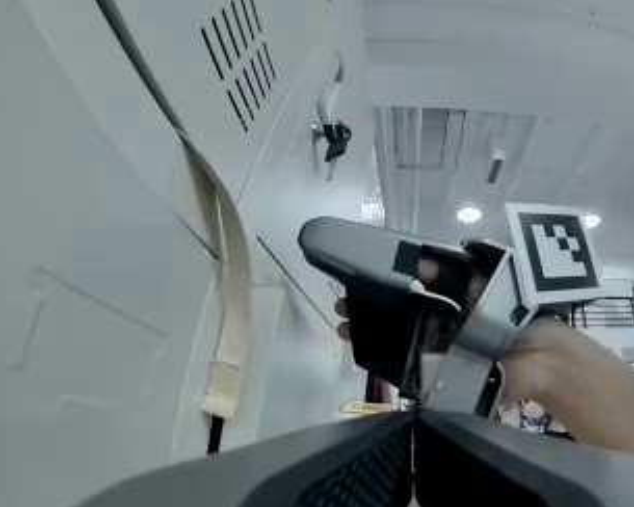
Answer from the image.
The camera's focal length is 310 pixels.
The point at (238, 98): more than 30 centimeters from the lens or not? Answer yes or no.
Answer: no
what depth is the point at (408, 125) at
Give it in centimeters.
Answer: 396.7 centimeters
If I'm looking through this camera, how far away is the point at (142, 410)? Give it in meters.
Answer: 0.116 meters
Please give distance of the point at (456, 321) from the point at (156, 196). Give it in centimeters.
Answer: 16.9 centimeters
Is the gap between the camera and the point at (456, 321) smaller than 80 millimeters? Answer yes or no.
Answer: no
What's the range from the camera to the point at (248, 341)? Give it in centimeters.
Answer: 16.3 centimeters
